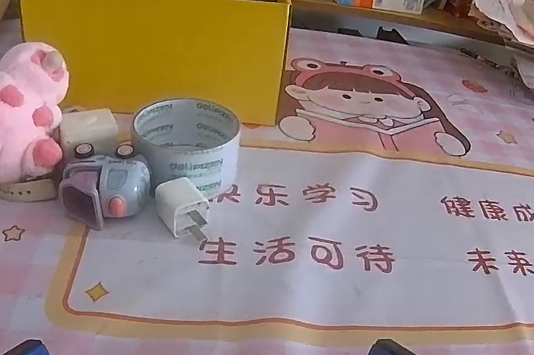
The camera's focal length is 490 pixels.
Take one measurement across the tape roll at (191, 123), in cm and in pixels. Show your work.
Real span ≈ 7.4 cm
Edges: (133, 139), (238, 153)
Apparent span = √((238 - 133)² + (153 - 139)²) = 106 px
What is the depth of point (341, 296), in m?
0.293
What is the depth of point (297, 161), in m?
0.401
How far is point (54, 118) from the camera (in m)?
0.326
